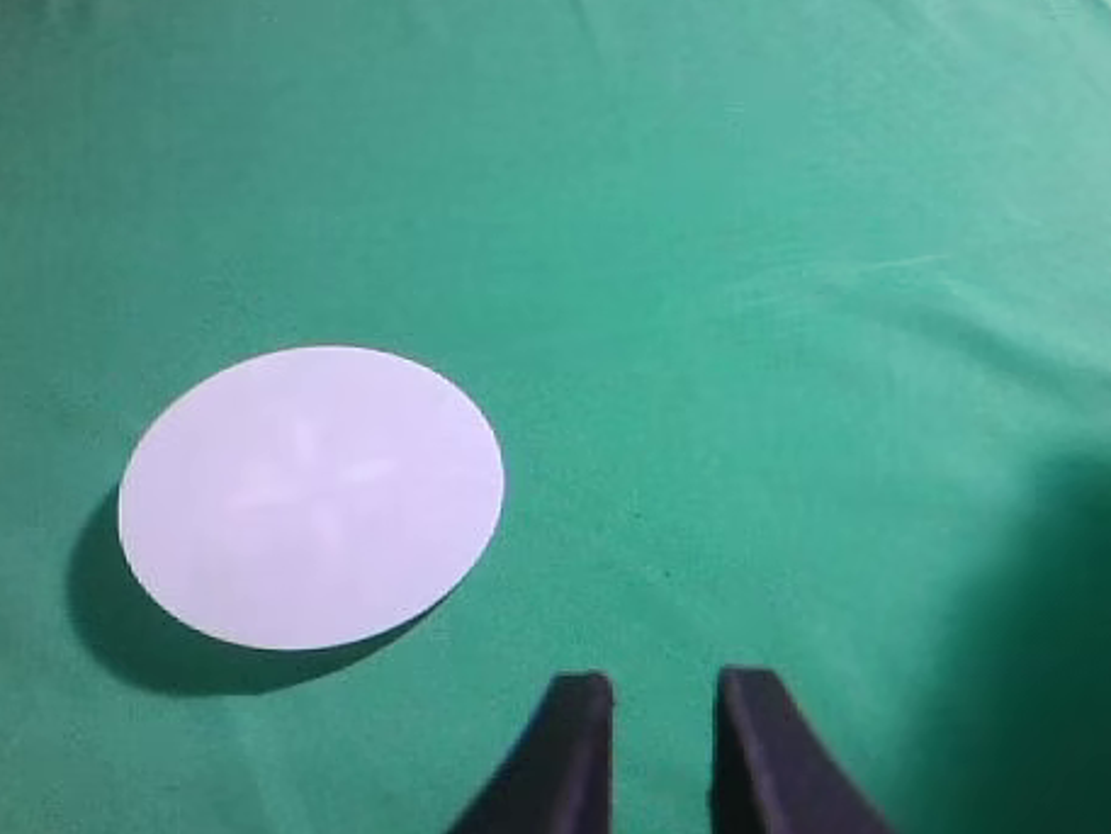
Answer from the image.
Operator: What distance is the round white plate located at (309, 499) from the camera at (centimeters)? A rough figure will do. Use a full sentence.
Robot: Looking through the camera, the round white plate located at (309, 499) is about 38cm away.
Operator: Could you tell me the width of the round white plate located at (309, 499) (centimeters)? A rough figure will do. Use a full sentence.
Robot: The span of the round white plate located at (309, 499) from edge to edge is 12cm.
